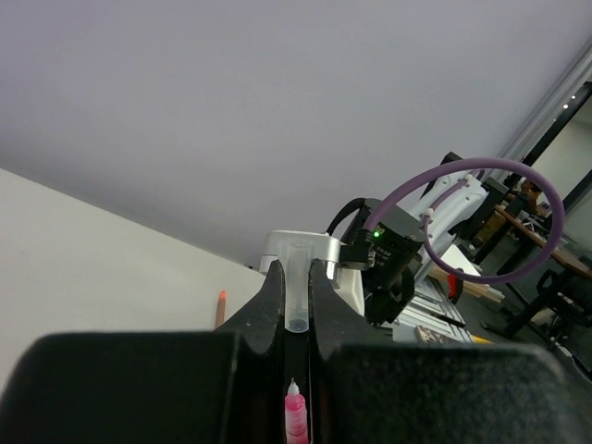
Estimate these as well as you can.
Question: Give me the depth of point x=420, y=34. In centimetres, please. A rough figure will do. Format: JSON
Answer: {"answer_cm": 64}

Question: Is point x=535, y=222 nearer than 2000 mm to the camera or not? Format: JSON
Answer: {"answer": false}

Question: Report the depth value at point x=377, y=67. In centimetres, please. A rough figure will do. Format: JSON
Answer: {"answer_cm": 67}

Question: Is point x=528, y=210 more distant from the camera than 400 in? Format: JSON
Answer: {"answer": false}

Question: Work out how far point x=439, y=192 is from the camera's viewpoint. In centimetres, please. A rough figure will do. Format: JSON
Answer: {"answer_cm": 45}

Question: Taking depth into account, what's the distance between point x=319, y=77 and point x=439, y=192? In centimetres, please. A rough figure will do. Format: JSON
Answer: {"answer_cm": 35}

